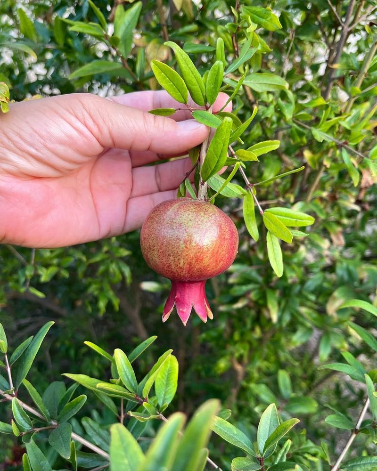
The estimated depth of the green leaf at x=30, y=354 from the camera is 24.3 centimetres.
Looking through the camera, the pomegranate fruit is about 24.6 centimetres away.
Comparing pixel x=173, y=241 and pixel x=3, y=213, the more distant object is pixel x=3, y=213.
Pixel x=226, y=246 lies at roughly 25.9 centimetres from the camera.
